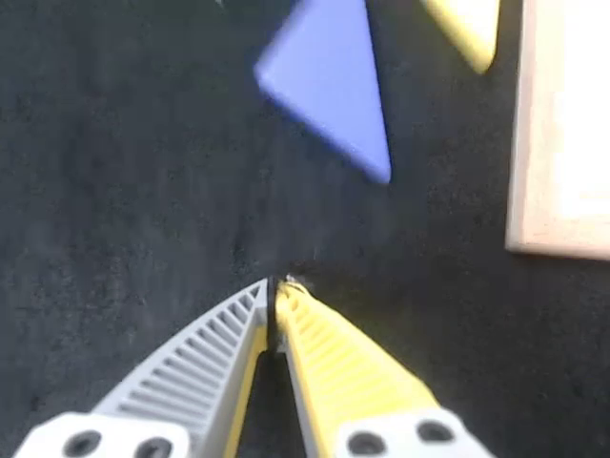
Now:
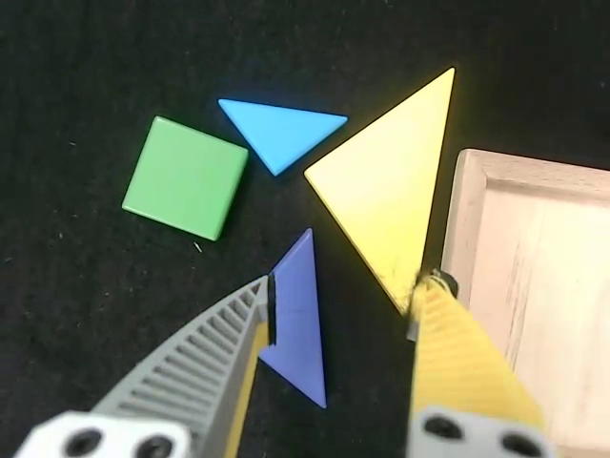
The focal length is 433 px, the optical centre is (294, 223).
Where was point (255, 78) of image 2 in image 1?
out of view
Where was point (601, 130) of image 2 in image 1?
out of view
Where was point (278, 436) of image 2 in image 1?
[324, 261]
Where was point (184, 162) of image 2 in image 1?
out of view
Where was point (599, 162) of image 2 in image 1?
out of view
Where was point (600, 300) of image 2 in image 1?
out of view
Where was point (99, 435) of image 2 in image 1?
on the gripper
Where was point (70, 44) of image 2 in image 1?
out of view
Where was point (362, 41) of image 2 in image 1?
out of view
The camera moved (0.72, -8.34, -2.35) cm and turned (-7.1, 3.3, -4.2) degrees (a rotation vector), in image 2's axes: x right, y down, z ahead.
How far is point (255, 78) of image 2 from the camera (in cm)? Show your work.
In image 1: out of view, so can't triangulate
Depth ≈ 16.1 cm
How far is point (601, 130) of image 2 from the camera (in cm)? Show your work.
In image 1: out of view, so can't triangulate
Depth ≈ 16.8 cm
